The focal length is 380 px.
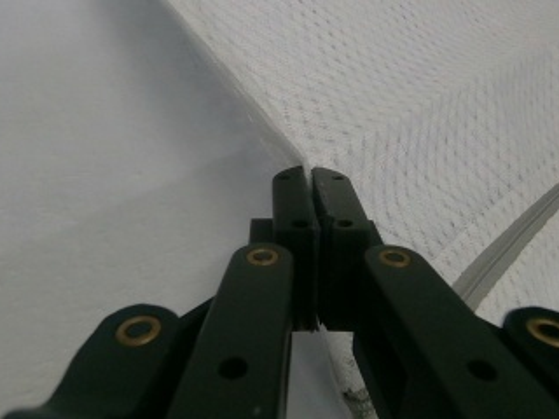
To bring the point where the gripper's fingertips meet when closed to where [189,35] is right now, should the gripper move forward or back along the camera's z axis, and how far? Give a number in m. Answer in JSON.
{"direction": "forward", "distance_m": 0.031}

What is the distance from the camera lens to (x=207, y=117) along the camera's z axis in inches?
5.21

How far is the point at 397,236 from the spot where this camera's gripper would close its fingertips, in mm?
50

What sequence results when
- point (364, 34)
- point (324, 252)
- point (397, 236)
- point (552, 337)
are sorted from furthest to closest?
point (364, 34)
point (397, 236)
point (324, 252)
point (552, 337)

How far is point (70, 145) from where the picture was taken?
0.371 ft

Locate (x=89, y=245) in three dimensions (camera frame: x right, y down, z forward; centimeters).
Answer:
(-5.3, 1.0, 10.6)

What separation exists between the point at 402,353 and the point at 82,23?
13.9 centimetres

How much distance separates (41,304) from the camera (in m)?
0.10

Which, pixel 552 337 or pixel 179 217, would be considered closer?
pixel 552 337

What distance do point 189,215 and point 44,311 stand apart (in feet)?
0.15

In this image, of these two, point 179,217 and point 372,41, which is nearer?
point 179,217

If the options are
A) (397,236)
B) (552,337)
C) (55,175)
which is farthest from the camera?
(397,236)

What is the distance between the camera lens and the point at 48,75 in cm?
11.8

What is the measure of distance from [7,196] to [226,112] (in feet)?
0.23

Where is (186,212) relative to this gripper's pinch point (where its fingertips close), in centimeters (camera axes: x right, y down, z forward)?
(-3.4, 0.5, 1.1)

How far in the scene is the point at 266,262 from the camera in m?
0.07

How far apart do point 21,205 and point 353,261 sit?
9.0cm

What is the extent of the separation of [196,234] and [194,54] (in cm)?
6.7

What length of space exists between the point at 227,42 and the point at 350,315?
0.11 m

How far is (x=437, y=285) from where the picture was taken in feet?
0.22

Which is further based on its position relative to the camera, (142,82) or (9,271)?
(142,82)

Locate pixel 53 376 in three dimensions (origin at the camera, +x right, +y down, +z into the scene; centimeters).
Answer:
(-5.6, 4.1, 9.4)

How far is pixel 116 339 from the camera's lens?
0.06 m

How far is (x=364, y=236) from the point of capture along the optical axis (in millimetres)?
80

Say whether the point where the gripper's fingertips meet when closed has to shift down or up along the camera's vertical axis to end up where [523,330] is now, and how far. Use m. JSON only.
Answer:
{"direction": "down", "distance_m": 0.024}

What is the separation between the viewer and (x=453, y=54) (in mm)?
199

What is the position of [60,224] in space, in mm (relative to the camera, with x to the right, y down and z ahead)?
(-61, 4, 105)
